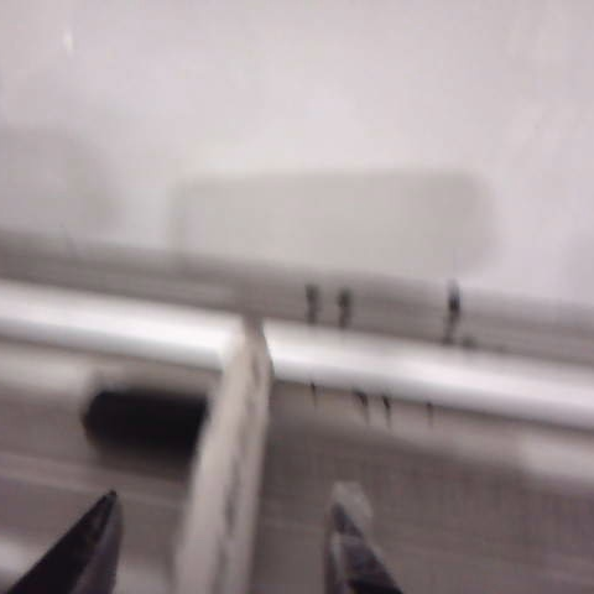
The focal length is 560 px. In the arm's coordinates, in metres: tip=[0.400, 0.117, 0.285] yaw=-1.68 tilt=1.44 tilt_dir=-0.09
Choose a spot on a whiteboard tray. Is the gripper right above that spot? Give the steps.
Whiteboard tray: at (512, 385)
Spot straight below the gripper: (235, 582)
Error right in the picture ≈ 0.073 m
Error up in the picture ≈ 0.047 m
Picture right, in the arm's axes = (cos(yaw), sin(yaw)) = (cos(-1.68), sin(-1.68)) = (-0.109, -0.994)
Picture up, in the arm's axes = (-sin(yaw), cos(yaw)) = (0.994, -0.109)
Move = error right · picture right + error up · picture up = 0.073 · (-0.109, -0.994) + 0.047 · (0.994, -0.109) = (0.039, -0.078) m
New position = tip + move = (0.400, 0.117) + (0.039, -0.078) = (0.439, 0.039) m
Distance to move = √(0.039² + (-0.078)²) = 0.087 m
Lined up (within 0.02 m)? 0.087 ≥ 0.02, so no
